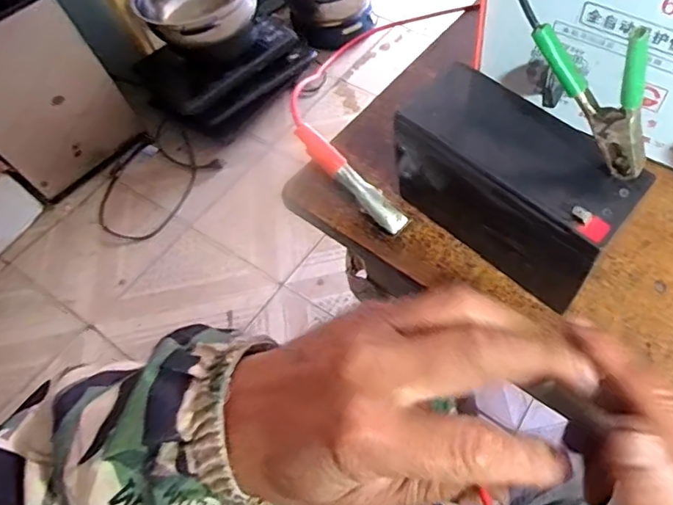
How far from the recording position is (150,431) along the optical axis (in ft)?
0.891

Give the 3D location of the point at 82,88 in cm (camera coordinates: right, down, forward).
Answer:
(-57.9, -39.3, 138.9)

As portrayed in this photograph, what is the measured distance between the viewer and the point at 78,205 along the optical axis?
1504 mm

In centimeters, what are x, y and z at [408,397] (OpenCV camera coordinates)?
(3.0, 5.7, 22.7)

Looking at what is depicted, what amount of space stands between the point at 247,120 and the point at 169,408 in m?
1.328

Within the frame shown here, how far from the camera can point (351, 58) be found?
1664mm

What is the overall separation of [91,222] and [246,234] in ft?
1.201

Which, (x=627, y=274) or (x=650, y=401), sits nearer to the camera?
(x=650, y=401)

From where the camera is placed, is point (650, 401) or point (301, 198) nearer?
point (650, 401)

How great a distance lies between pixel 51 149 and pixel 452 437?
1438 millimetres

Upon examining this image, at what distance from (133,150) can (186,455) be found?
1.418 meters

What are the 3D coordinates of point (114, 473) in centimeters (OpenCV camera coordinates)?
(-9.1, 9.2, 27.2)

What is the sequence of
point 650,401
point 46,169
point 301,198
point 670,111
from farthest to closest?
point 46,169 > point 301,198 > point 670,111 > point 650,401

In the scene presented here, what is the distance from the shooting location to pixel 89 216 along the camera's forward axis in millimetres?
1489

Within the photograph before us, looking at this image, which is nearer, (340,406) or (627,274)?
(340,406)

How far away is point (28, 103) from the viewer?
1.329 meters

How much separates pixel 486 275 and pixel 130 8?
1.297 meters

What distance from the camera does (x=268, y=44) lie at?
1443 millimetres

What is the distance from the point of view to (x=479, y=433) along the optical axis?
0.705 feet

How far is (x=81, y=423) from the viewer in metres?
0.301

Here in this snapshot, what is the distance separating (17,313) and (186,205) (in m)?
0.433

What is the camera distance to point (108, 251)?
4.791 ft

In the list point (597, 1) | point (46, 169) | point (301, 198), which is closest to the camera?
point (597, 1)
